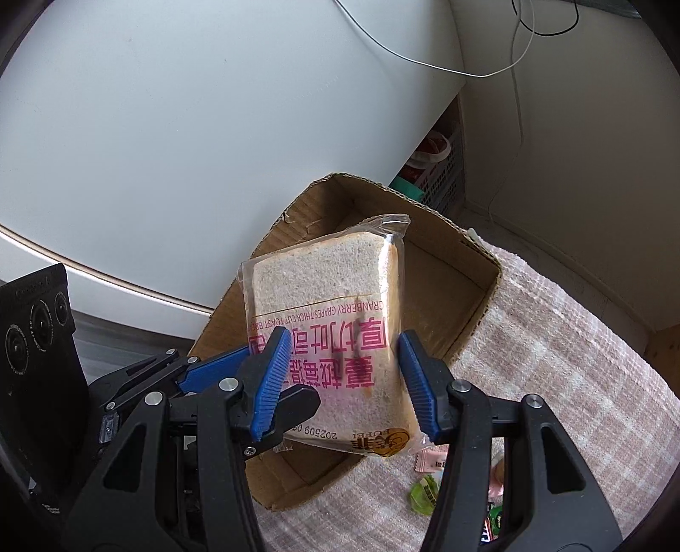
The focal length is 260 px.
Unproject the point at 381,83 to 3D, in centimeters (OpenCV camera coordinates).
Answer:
(5.3, -24.1, 27.7)

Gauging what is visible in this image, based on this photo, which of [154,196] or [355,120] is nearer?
[154,196]

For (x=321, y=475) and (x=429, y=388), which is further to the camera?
(x=321, y=475)

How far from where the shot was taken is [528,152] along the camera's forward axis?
0.441 meters

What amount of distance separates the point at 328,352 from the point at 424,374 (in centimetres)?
4.4

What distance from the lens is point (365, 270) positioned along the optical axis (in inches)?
4.45

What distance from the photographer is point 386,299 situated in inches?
4.21

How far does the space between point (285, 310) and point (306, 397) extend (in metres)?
0.043

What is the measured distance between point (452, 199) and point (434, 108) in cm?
43.3

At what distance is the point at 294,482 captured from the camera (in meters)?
0.181

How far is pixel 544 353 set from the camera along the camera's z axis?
0.151 m

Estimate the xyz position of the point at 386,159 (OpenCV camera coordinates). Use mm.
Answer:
(69, -166, 372)

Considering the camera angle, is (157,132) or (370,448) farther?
(157,132)

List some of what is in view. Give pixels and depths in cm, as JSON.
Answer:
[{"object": "bread pack", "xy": [327, 340], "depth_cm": 11.1}, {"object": "desk", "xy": [553, 361], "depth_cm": 14.5}]

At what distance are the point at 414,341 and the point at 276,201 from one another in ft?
0.730

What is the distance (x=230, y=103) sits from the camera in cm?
17.6

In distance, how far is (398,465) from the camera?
16.9cm

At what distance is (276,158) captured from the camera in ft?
0.796
